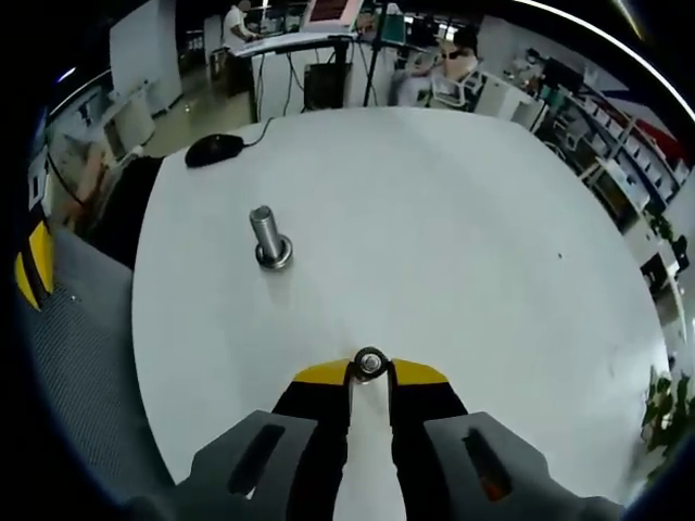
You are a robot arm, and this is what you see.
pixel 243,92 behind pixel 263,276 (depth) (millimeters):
1819
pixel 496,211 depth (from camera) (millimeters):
301
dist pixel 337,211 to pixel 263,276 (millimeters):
111
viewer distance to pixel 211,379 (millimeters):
145
